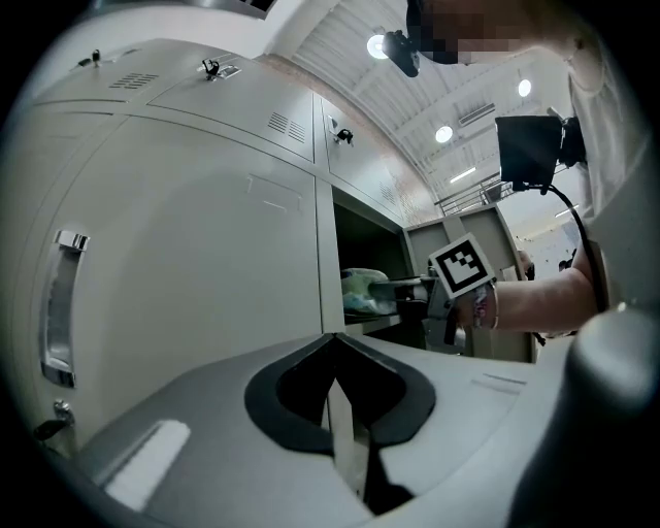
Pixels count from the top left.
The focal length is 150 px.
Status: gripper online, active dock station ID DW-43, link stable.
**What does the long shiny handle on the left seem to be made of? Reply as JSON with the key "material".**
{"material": "metal"}

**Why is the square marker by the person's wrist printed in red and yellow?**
The square marker by the wrist is actually black and white, not red and yellow.

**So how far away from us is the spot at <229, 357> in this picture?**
9 centimetres.

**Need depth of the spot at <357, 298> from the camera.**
28 centimetres.

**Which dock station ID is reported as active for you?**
The active dock station ID is DW-43.

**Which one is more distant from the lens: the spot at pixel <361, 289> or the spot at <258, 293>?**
The spot at pixel <361, 289>.

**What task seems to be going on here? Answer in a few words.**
Handling an item in a locker

